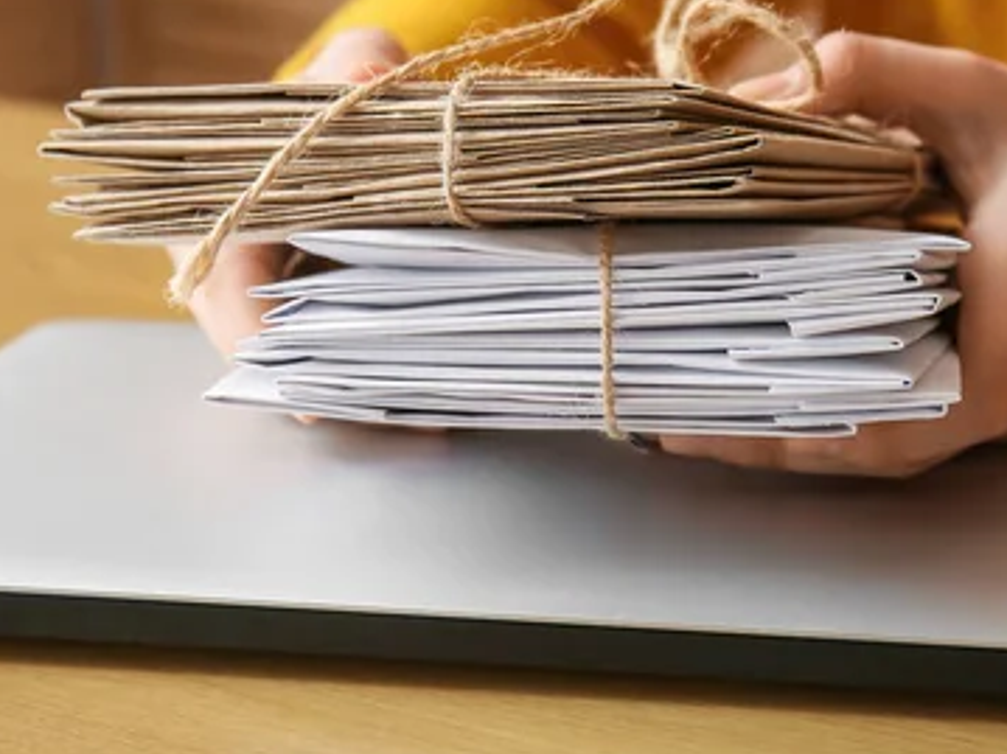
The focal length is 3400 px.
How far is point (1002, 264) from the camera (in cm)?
77.9
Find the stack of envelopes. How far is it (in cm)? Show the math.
Pixel: (481, 161)
Opposite edges: (43, 152), (910, 161)
Size in the image = √((910 − 43)² + (161 − 152)²) = 867 px
Real size ≈ 18.5 cm
Depth = focal length × real size ÷ size in the image = 3400 × 18.5 ÷ 867 = 72.5 cm
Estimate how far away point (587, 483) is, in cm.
78.2
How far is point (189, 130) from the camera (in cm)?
72.7
